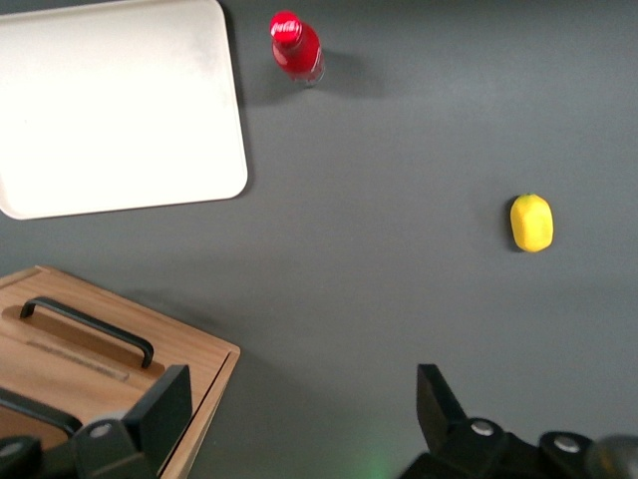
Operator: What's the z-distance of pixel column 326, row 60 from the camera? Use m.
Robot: 0.51 m
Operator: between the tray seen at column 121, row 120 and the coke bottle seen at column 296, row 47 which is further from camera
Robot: the tray
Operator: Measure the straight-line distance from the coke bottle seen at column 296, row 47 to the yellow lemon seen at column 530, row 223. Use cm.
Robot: 37 cm
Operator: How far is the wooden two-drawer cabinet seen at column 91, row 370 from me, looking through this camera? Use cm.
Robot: 44 cm
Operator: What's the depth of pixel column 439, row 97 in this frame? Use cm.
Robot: 51 cm
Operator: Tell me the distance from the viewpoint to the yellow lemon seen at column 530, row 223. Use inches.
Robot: 20 in
